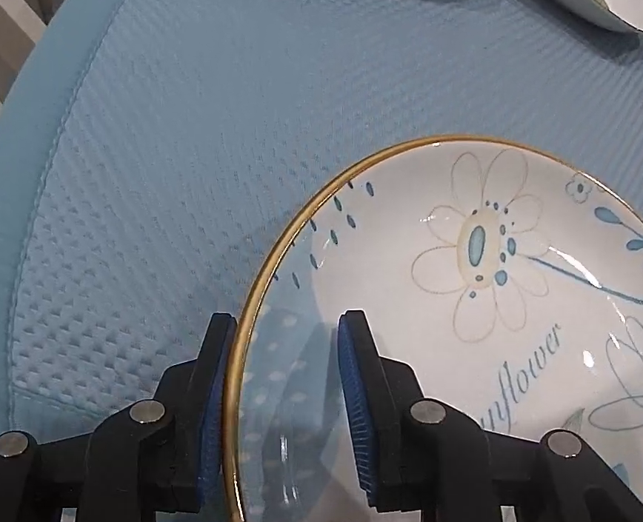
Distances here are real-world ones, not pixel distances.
Query: What's the length of the vector from point [245, 31] to point [430, 182]?
Result: 0.122m
Query: How far do you reckon point [25, 198] is from point [567, 309]?
Result: 0.221m
Query: point [430, 182] or point [79, 372] nearer to camera
Result: Point [79, 372]
Query: Which is the more faraway one, point [135, 86] or point [25, 198]?
Result: Point [135, 86]
Query: What's the depth to point [141, 265]?
Result: 0.150m
Query: Along the viewing direction, how far away is point [567, 309]?
Result: 0.166m
